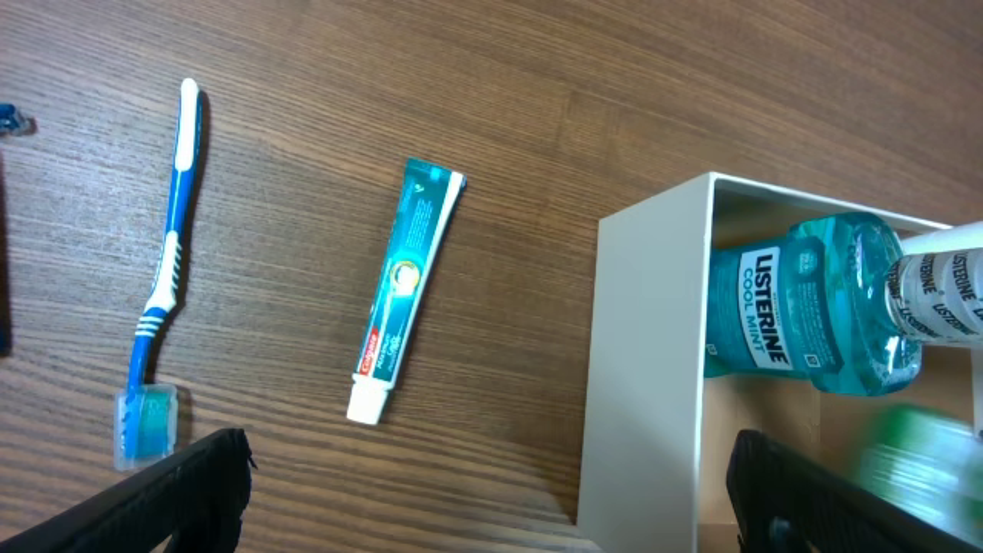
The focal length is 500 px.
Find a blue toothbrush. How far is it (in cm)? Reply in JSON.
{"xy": [145, 440], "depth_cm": 22.1}
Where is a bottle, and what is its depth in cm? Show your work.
Location: (827, 306)
Edge pixels: (842, 391), (847, 213)
Size in pixels = √((847 − 842)² + (391 − 213)²) = 178 px
Real size ≈ 7.3 cm
Depth = focal length × real size / size in pixels = 500 × 7.3 / 178 = 20.5 cm
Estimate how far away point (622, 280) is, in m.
0.275
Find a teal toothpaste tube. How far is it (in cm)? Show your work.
Location: (432, 183)
Edge pixels: (364, 423), (438, 166)
Size in pixels = √((438 − 364)² + (423 − 166)²) = 267 px
Real size ≈ 14.3 cm
Depth = focal length × real size / size in pixels = 500 × 14.3 / 267 = 26.8 cm
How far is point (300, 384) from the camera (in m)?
0.254
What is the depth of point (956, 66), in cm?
43.2
